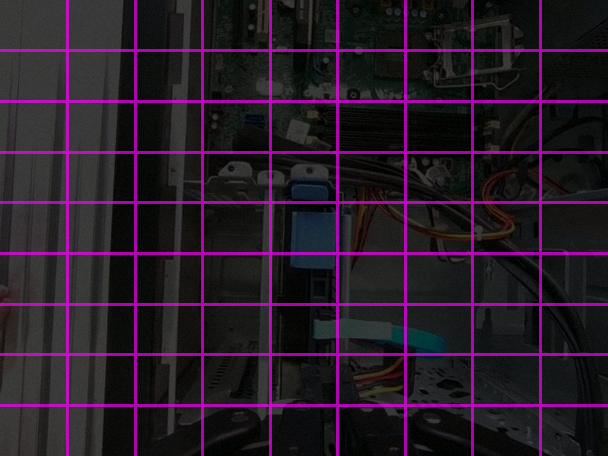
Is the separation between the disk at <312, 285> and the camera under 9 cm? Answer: no
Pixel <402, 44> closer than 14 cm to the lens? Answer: no
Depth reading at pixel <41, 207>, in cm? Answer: 32.2
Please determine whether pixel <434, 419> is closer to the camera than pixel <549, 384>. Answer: yes
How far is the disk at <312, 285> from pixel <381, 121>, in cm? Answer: 19.0
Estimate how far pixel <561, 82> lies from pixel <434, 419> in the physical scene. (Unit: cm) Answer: 32.3
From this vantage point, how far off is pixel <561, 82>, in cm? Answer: 30.9
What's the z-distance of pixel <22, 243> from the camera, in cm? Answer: 32.0
